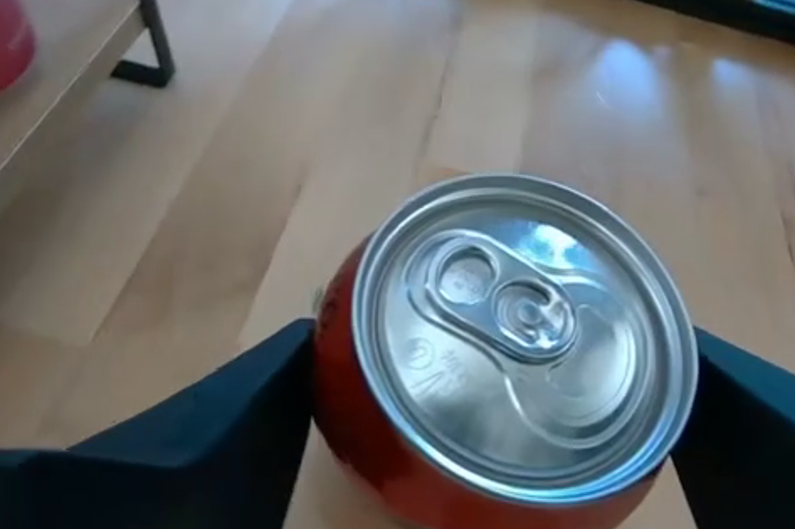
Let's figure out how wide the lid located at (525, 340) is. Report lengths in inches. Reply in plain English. A grasp on the lid located at (525, 340) requires a jaw opening of about 2.1 in.
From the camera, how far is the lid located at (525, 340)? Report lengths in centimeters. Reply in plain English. From the viewpoint of this photo, the lid located at (525, 340) is 8.2 cm away.
